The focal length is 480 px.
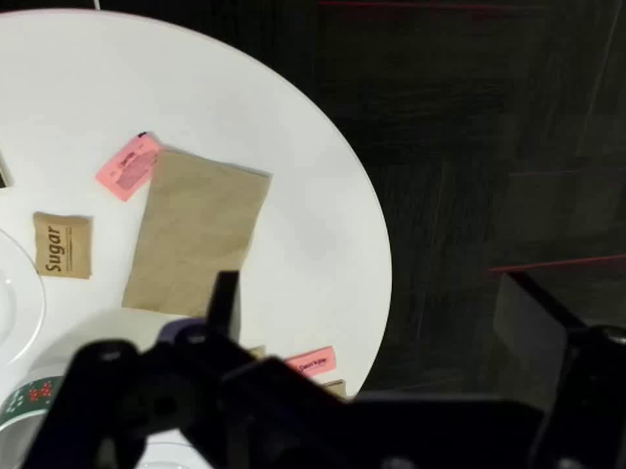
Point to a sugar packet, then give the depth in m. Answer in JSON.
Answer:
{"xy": [64, 248], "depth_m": 0.425}

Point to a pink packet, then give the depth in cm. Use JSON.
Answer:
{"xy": [129, 169], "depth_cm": 41.5}

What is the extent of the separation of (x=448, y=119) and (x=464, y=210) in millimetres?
289

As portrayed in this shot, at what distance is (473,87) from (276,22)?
21.87 inches

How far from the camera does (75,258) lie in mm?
431

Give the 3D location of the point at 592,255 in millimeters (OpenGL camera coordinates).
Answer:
(933, -69, -1682)

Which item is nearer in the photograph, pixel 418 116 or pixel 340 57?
pixel 340 57

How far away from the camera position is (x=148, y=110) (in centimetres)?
40.2

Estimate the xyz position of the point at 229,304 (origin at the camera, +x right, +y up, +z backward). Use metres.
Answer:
(-0.023, -0.020, -0.132)

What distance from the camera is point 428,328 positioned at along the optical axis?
1.60 metres

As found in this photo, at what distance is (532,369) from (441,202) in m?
1.32

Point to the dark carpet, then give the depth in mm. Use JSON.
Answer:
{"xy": [443, 195], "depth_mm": 1412}

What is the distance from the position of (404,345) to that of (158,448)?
3.798 ft

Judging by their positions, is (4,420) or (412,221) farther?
(412,221)

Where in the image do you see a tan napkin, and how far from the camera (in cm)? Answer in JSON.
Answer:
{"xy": [195, 228], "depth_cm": 45.3}

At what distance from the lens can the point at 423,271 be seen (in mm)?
1505

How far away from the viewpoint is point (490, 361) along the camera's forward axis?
1746 mm

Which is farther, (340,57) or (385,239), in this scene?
(340,57)

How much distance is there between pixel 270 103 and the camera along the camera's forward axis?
16.99 inches

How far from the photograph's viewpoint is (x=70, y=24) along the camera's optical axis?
0.36 metres

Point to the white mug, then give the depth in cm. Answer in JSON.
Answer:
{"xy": [27, 399], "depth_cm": 40.0}

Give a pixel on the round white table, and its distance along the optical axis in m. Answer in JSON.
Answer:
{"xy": [327, 215], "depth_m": 0.495}

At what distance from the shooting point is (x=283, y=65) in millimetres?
1130
